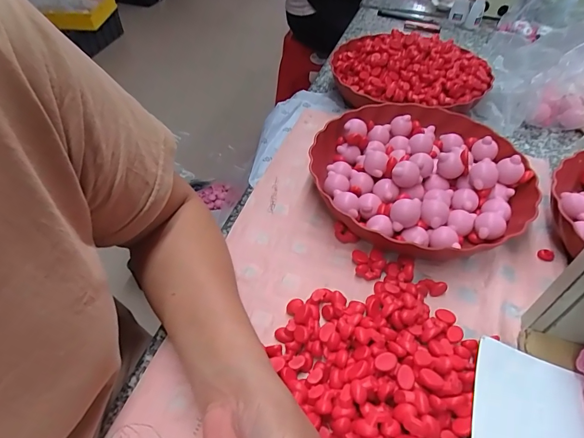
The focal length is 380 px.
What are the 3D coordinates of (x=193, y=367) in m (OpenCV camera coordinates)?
(-0.071, 0.107, 0.273)

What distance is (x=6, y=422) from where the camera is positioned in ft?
0.643

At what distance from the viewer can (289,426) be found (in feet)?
0.717

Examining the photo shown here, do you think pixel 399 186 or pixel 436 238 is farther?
pixel 399 186

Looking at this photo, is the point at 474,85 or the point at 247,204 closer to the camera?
the point at 247,204

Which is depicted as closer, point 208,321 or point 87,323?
point 87,323

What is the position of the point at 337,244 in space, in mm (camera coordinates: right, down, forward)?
(49, 27, 407)

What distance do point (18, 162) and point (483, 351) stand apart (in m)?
0.333

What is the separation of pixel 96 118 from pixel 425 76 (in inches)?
17.80

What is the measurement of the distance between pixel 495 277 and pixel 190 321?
11.61 inches

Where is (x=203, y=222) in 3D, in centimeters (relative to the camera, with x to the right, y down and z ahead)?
(-8.5, 0.3, 36.4)

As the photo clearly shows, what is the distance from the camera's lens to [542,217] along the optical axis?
1.417ft

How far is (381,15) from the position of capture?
866 mm

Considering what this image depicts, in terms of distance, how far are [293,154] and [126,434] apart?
1.199 ft

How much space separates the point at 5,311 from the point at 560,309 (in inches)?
14.67

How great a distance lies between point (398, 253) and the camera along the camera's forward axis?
0.381 metres

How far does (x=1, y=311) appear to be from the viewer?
18.7 centimetres

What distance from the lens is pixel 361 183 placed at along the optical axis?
446mm

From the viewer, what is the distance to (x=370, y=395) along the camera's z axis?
27.9 cm

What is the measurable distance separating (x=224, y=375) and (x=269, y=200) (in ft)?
0.769

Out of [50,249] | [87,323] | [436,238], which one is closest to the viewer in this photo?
[50,249]

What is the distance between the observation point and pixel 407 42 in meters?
0.573

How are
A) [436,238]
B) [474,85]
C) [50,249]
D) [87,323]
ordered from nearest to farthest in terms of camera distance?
[50,249], [87,323], [436,238], [474,85]
